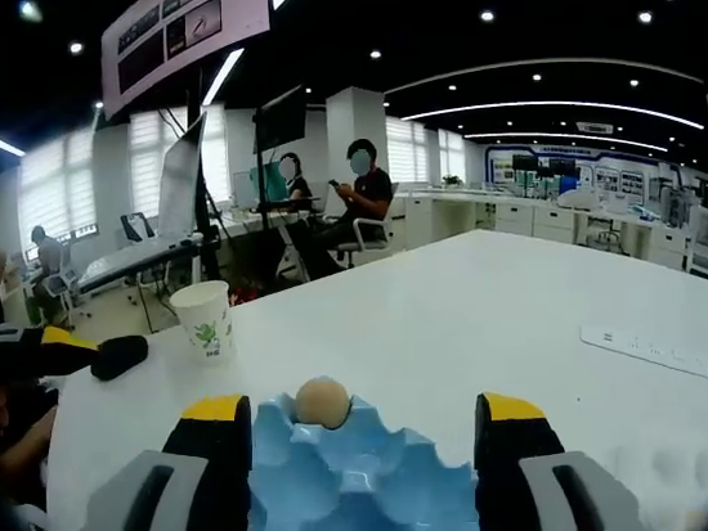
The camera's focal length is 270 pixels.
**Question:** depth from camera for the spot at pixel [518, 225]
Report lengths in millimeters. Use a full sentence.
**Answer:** From where the picture was taken, the spot at pixel [518, 225] is about 2218 mm away.

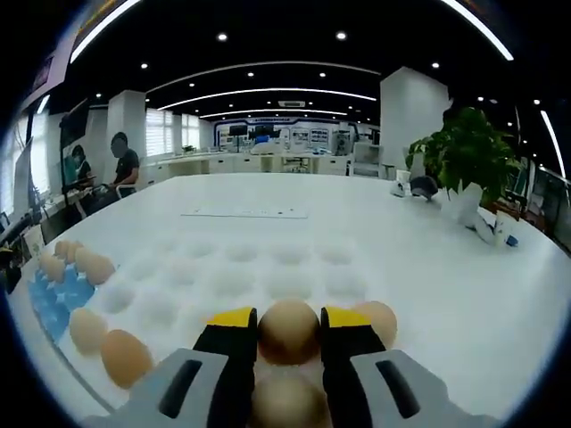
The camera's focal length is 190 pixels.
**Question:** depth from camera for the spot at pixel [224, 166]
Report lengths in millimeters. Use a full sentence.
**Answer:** From where the picture was taken, the spot at pixel [224, 166] is about 2529 mm away.

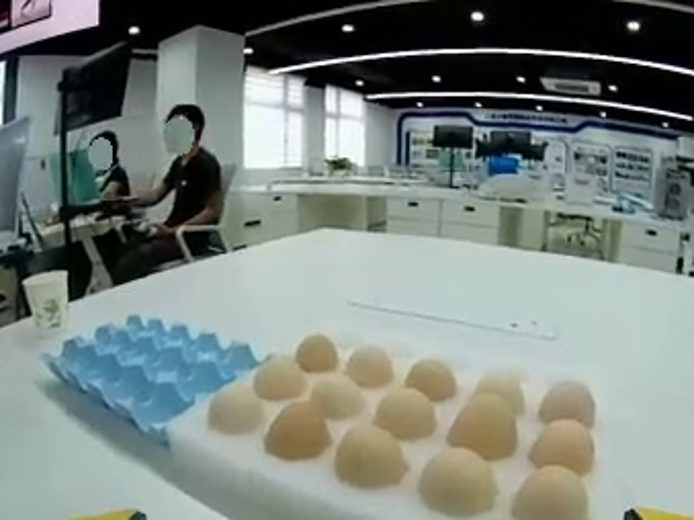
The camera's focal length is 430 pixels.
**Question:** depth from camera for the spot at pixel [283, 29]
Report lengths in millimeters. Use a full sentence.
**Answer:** From where the picture was taken, the spot at pixel [283, 29] is about 4950 mm away.

